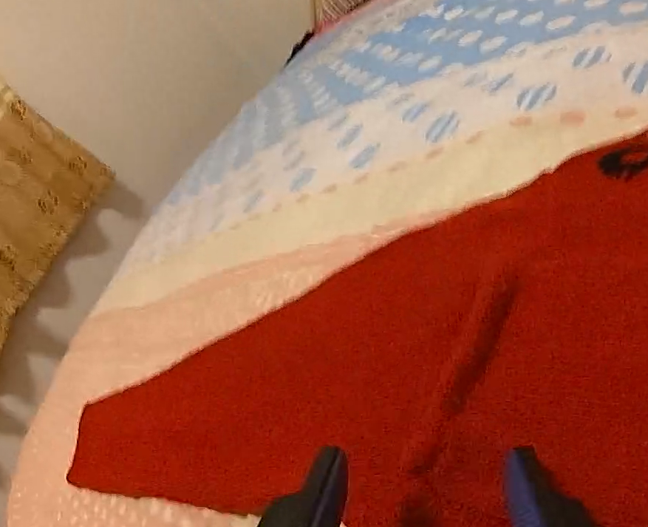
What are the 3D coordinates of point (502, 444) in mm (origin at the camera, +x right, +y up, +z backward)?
(55, -57, -127)

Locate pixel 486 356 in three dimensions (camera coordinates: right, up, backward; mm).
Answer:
(59, -33, -156)

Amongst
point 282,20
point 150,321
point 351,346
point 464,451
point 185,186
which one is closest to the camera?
point 464,451

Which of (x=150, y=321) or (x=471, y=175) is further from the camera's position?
(x=150, y=321)

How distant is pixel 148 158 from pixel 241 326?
5.213 ft

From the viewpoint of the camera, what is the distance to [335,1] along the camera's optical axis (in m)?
1.318

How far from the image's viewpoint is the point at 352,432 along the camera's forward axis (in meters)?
0.173

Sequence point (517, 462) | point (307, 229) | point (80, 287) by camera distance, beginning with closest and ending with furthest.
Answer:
point (517, 462) < point (307, 229) < point (80, 287)

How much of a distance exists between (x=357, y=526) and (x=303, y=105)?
2.034ft

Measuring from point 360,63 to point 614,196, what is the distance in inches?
22.29

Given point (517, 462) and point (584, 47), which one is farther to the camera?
point (584, 47)

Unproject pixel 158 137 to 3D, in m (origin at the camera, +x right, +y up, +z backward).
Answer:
(-0.681, 0.522, -1.715)

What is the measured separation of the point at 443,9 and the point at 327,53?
0.360m

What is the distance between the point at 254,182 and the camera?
0.509 m

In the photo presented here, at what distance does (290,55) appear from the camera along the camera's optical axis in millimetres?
1901

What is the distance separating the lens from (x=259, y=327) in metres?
0.283

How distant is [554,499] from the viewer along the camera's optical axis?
7.7 centimetres

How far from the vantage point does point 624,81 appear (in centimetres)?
21.8

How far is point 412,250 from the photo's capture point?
23.0 cm

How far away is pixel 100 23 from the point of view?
1527mm

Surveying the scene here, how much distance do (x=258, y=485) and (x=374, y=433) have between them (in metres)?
0.068

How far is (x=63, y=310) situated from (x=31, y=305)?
126mm
